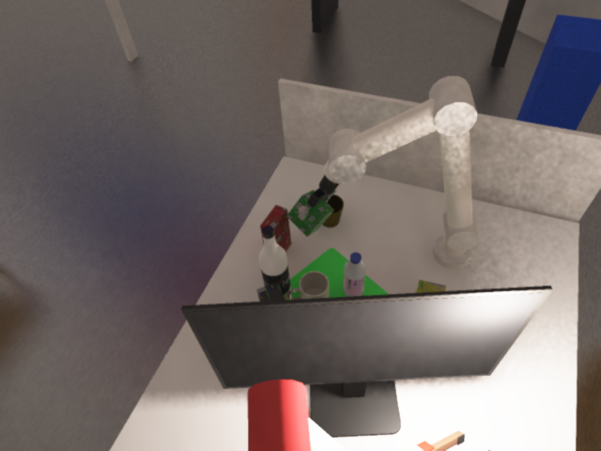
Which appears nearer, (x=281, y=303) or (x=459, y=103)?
(x=281, y=303)

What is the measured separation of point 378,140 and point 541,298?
476 mm

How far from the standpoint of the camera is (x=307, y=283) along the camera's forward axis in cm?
132.9

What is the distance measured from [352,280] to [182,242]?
140.4 centimetres

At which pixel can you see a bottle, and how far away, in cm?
(274, 262), 118.7 cm

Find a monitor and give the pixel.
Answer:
[362, 346]

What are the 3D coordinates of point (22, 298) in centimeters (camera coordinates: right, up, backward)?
(-138.9, -36.3, -225.9)

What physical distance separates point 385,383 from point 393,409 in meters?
0.065

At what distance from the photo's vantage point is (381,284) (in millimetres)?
1362

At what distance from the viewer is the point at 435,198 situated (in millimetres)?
1564

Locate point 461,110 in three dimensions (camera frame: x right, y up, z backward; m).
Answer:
(0.335, 0.240, -0.943)

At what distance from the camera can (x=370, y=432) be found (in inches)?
42.98

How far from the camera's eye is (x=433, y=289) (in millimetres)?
1245

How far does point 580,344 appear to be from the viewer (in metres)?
1.952

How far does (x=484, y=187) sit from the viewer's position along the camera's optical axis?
1552mm

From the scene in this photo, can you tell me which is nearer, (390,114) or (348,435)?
(348,435)

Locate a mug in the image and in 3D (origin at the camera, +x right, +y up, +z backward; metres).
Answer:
[312, 287], at (0.035, -0.184, -1.356)

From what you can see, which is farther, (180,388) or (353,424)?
(180,388)

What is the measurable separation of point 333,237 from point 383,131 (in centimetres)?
52.7

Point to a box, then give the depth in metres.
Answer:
(313, 215), 1.266 metres

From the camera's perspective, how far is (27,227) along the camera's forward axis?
2.553 m
